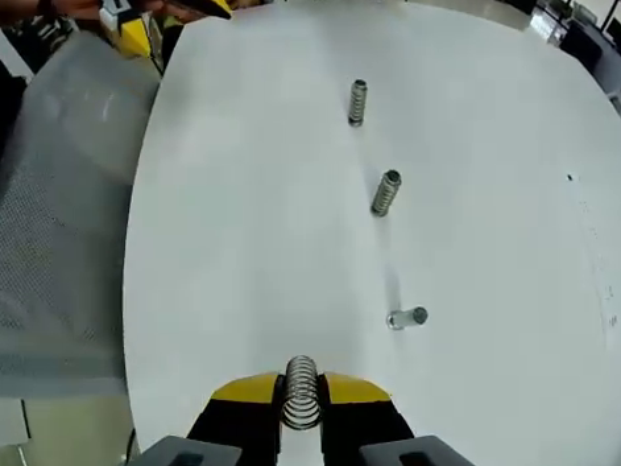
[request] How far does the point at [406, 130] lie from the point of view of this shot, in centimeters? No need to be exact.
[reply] approx. 29 centimeters
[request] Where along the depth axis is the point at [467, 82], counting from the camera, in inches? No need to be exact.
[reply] approx. 13 inches
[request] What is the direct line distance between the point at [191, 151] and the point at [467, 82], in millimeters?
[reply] approx. 396 millimeters
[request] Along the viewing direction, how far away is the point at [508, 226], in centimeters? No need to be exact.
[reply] approx. 24 centimeters
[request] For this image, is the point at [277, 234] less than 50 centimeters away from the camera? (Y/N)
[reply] Y
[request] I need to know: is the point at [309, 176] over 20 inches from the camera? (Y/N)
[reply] N
